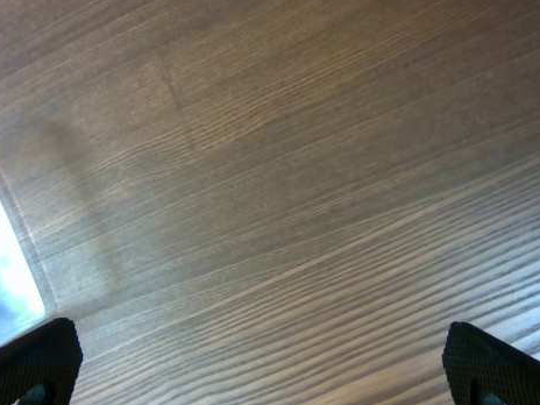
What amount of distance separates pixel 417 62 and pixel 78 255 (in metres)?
0.335

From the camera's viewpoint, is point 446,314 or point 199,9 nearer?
point 446,314

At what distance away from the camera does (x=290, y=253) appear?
1.041ft

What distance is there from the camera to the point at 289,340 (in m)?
0.317

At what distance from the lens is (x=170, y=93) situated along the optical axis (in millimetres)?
328

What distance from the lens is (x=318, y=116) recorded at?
0.316 meters

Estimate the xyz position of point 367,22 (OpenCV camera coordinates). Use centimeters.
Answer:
(8.1, -14.9, 31.3)

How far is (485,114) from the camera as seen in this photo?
30.4cm

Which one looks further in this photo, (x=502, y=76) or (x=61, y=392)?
(x=502, y=76)

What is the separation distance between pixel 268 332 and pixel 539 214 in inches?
9.34

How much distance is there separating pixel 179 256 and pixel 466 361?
27.0 centimetres

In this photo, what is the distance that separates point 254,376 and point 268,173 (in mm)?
172

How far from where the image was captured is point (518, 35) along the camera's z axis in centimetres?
30.2

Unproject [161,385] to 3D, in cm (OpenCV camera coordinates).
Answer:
(-9.5, 16.0, 32.7)

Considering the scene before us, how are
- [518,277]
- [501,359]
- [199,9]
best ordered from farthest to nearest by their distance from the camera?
1. [199,9]
2. [518,277]
3. [501,359]

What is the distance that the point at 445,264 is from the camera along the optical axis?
306 mm

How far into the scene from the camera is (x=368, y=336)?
0.311 metres

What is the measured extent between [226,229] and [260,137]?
0.083 m

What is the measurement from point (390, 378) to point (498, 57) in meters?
0.274

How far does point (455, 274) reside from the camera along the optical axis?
1.001ft

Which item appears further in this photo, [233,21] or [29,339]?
[233,21]

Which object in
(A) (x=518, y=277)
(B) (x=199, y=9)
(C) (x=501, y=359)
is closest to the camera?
(C) (x=501, y=359)

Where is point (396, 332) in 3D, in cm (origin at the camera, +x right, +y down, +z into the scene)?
(10.3, 10.6, 30.9)
